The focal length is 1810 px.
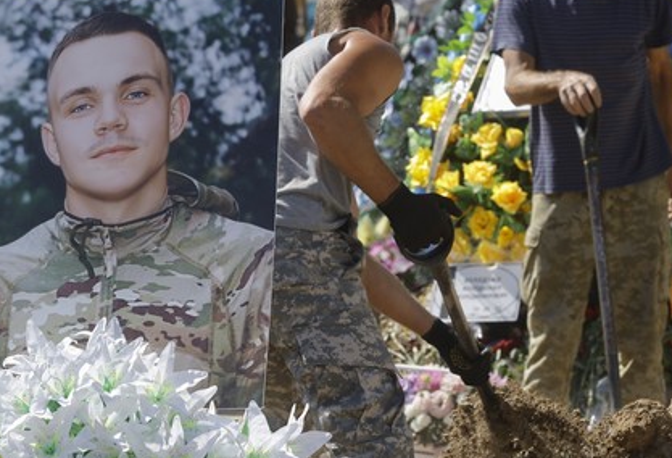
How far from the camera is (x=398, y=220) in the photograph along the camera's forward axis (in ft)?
15.6

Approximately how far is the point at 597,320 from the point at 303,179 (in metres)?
2.62

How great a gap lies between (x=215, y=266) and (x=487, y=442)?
5.53 ft

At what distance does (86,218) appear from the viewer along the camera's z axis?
4034mm

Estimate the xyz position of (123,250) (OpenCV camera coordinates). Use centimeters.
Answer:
(-47, 5, 400)

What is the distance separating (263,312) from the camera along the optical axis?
4001mm

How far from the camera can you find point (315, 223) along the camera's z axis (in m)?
4.69

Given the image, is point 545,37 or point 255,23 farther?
point 545,37

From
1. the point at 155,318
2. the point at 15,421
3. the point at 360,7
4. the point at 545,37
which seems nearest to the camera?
the point at 15,421

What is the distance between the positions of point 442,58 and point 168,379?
4.80 m

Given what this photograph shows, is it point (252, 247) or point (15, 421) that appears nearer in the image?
point (15, 421)

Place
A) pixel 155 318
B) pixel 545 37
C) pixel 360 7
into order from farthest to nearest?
pixel 545 37 > pixel 360 7 > pixel 155 318

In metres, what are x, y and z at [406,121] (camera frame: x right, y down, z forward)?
(0.34, -0.51, 8.56)

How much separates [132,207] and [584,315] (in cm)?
296

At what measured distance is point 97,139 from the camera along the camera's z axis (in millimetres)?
4037

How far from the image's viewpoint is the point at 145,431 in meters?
3.24

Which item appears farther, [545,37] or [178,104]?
[545,37]

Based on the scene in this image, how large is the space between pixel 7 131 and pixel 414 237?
1191 mm

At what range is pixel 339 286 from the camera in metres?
4.70

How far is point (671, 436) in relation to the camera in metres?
4.96

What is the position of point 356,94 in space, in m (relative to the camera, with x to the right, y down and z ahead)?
(0.05, -0.34, 4.61)

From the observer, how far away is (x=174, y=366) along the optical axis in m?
3.96

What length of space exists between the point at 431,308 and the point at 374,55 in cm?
319
